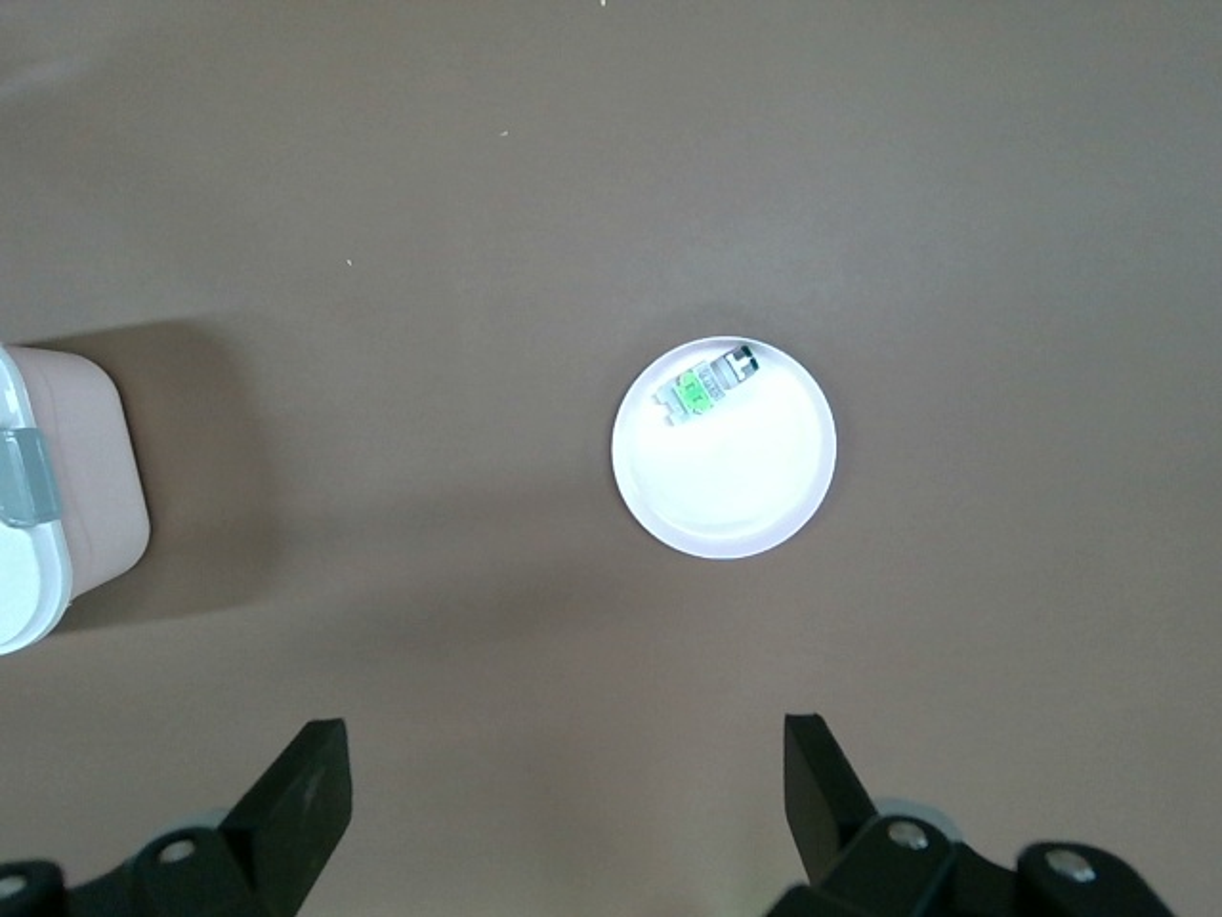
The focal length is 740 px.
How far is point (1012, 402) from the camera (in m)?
0.614
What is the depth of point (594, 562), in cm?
64.4
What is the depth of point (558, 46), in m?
0.591
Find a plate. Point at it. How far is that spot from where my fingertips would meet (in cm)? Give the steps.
Where the fingertips would meet: at (566, 730), depth ≈ 16.4 cm
Plate: at (722, 486), depth ≈ 62.8 cm
Ahead = object depth - fingertip depth = 62.8 - 16.4 = 46.4 cm
Right of the fingertips ≈ 10.2 cm
Down from the fingertips ≈ -3.9 cm
Total distance = √(ahead² + right² + down²) = √(46.4² + 10.2² + (-3.9)²) = 47.7 cm
